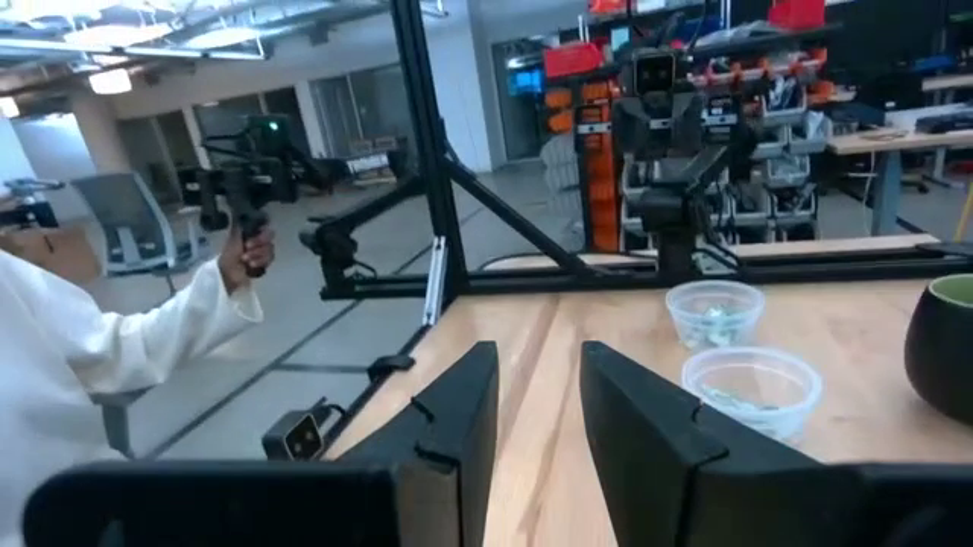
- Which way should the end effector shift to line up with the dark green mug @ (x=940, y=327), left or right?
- right
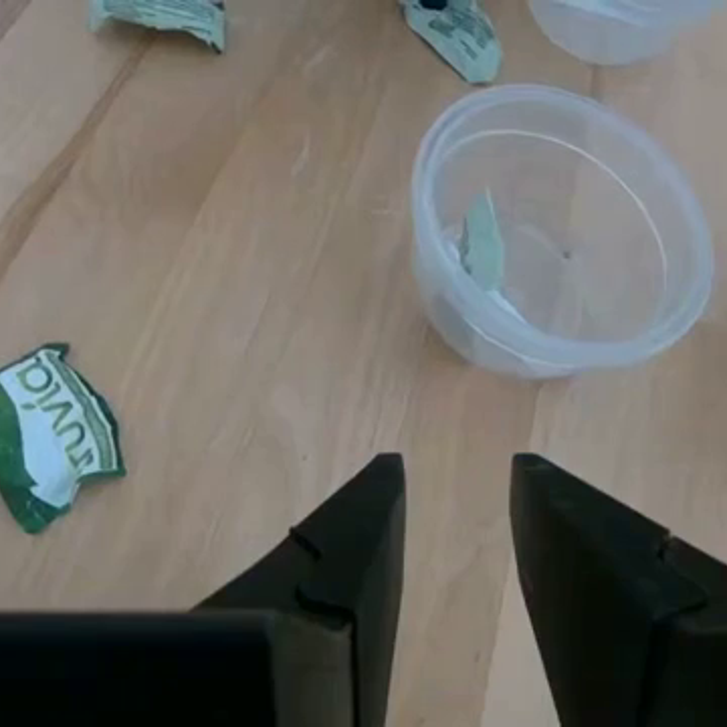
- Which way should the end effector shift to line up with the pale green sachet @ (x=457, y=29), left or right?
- right
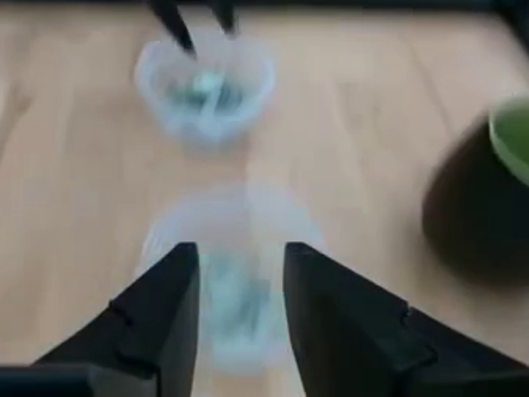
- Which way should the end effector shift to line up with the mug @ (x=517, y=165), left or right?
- right
